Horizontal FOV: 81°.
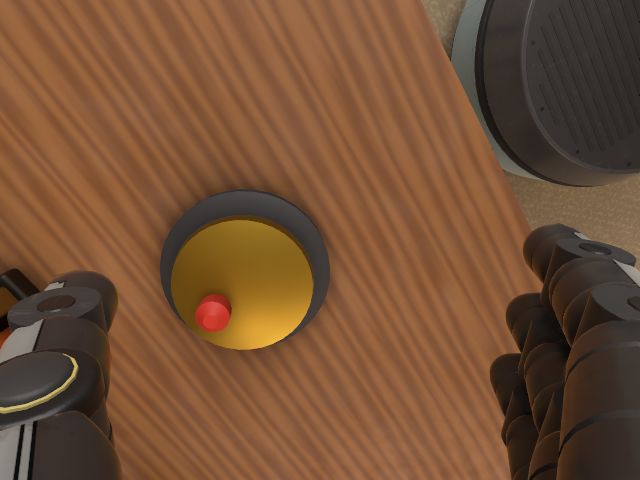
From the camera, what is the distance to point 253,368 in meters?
0.40

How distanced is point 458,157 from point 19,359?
0.35 meters

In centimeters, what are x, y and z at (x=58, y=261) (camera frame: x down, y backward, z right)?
(2.0, -35.3, -24.5)

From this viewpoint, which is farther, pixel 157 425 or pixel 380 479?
pixel 380 479

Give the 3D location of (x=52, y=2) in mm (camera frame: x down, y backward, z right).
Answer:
(-186, -296, -210)

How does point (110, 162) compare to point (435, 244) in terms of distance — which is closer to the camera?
point (110, 162)

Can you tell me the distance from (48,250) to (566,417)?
410mm

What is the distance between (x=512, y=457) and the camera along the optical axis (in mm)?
127

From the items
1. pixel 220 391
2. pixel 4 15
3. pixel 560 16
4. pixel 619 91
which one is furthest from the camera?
pixel 619 91

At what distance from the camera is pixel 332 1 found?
0.31 metres

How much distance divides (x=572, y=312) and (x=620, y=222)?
1.41 metres

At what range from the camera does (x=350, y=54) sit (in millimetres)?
325

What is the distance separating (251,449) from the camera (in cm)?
43.2

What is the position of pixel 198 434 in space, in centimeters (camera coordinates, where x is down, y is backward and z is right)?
(21.7, -42.0, -13.5)

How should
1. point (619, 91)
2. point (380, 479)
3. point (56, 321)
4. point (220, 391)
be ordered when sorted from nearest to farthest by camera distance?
point (56, 321) < point (220, 391) < point (380, 479) < point (619, 91)

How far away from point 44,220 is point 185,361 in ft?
0.62

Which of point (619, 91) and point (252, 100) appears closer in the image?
point (252, 100)

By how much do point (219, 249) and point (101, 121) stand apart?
0.494 ft

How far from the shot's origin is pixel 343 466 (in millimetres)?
451

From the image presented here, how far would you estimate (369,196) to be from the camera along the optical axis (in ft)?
1.18

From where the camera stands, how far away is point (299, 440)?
43.4 centimetres

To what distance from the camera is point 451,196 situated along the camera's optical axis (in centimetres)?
36.8

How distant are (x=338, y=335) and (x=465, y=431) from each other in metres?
0.21
